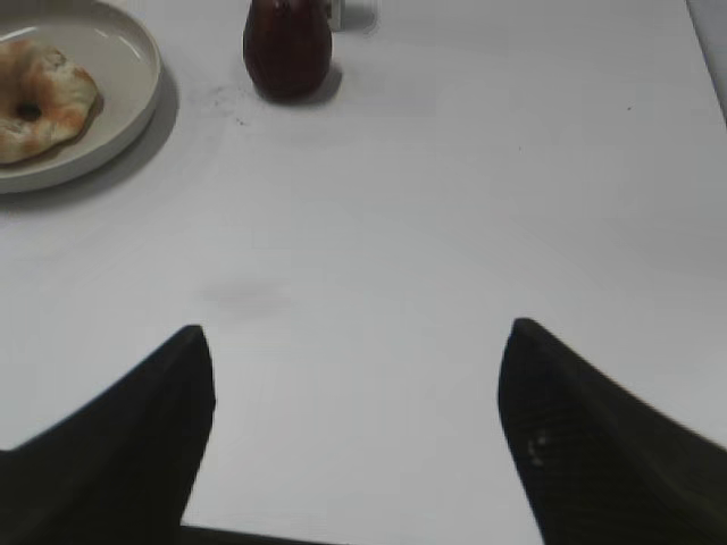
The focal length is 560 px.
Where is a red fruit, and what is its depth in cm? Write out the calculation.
Location: (287, 47)
Edges: (243, 49), (331, 49)
Size in the image = 331 - 243 = 88 px
Actual size ≈ 7.2 cm
Depth = focal length · actual size / size in the image = 560 · 7.2 / 88 = 45.8 cm
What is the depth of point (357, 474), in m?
0.327
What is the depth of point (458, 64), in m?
0.549
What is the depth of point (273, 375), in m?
0.363
